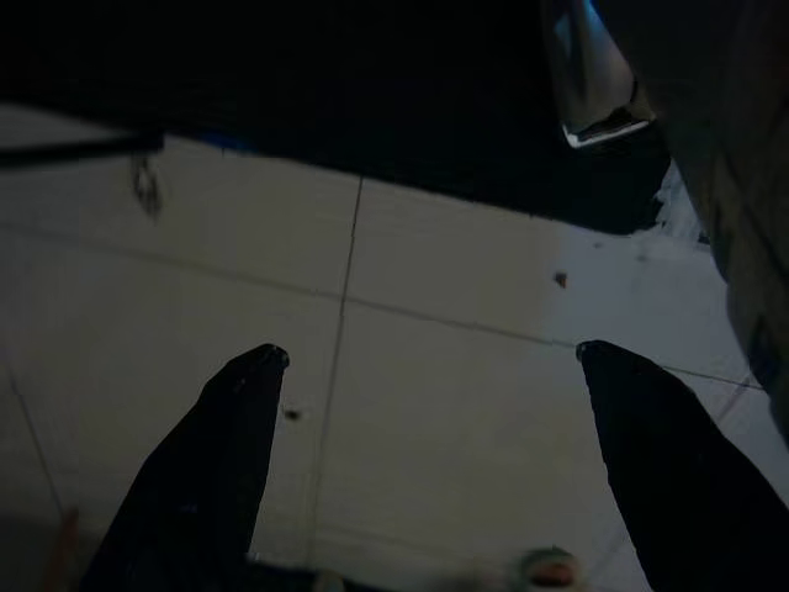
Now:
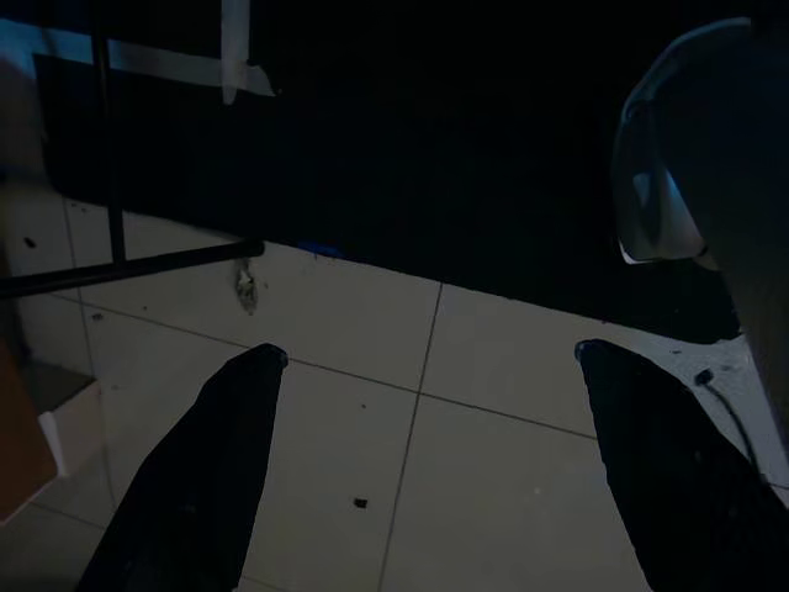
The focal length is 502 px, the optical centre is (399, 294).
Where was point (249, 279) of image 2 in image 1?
[150, 179]
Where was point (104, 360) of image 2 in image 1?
out of view
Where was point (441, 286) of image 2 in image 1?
[362, 180]
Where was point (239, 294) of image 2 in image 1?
[140, 196]
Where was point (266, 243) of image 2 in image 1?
[167, 137]
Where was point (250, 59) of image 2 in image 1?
out of view
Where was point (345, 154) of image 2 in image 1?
[247, 25]
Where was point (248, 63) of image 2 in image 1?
out of view
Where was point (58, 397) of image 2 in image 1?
out of view
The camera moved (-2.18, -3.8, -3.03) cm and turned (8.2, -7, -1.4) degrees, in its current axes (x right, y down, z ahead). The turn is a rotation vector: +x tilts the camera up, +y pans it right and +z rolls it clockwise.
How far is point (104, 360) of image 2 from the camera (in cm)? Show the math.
Match in image 1: out of view, so can't triangulate
Estimated depth ≈ 87.9 cm
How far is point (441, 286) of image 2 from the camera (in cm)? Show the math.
Match in image 1: (362, 180)
Lens distortion: small
Corrected for the turn = (362, 180) rotated by (-8.2, 7, 1.4) degrees = (426, 254)
Shift in y = 254 − 286 = -32 px
Pixels from centre = 254 − 294 = -40 px
Depth = (focal length × move down − pixels from centre × move ahead) ÷ shift = (502 × (-3.8) − (-40) × (-3.03)) ÷ (-32) = (-1907.6 − 121.2) ÷ (-32) = -2028.8 ÷ (-32) = 63.4 cm
